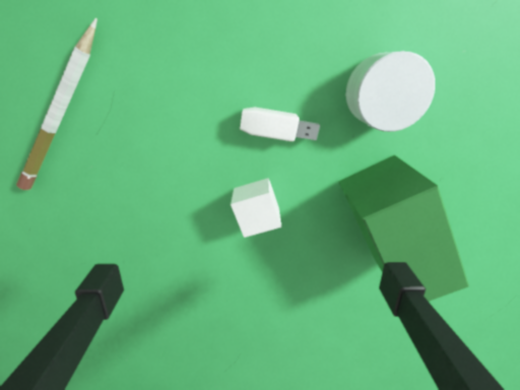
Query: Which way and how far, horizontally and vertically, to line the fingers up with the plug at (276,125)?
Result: Right: 1.3 cm / up: 4.6 cm.
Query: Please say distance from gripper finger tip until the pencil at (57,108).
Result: 13.3 cm.
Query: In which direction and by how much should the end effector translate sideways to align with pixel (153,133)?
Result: Left: 5.5 cm.
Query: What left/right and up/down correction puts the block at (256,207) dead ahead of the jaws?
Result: Right: 0.2 cm / up: 0.3 cm.
